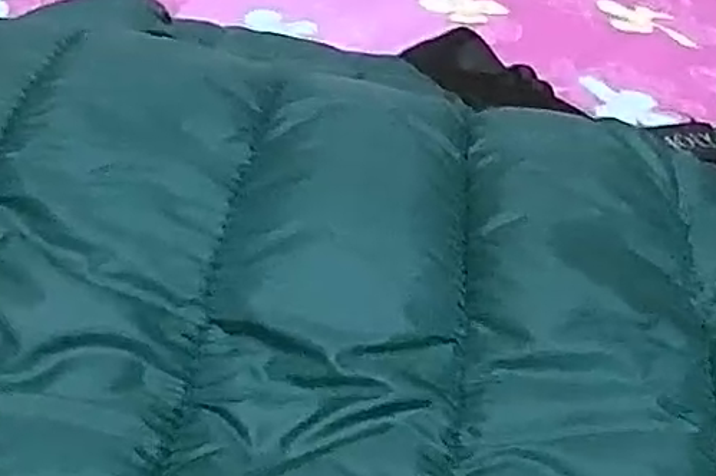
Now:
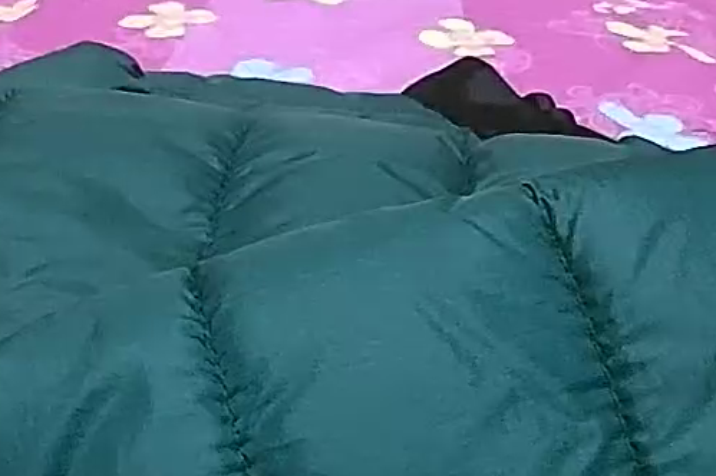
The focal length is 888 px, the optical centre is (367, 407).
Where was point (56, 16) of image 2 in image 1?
out of view
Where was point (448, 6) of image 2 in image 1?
out of view
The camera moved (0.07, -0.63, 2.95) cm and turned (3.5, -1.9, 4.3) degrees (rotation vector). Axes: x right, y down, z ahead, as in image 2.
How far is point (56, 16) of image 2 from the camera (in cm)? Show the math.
In image 1: out of view, so can't triangulate
Depth ≈ 34.6 cm
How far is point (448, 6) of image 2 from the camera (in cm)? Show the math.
In image 1: out of view, so can't triangulate
Depth ≈ 37.0 cm
